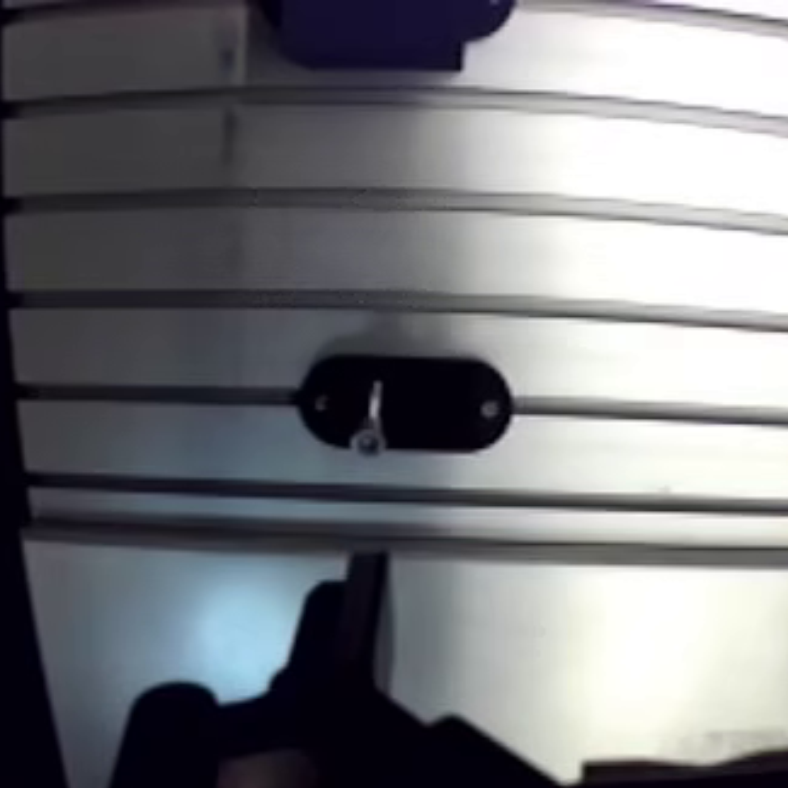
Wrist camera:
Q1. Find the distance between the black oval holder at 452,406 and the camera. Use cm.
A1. 45.1 cm.

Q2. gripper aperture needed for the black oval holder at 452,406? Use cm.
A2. 4.5 cm.

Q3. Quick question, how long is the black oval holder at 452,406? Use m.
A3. 0.107 m.

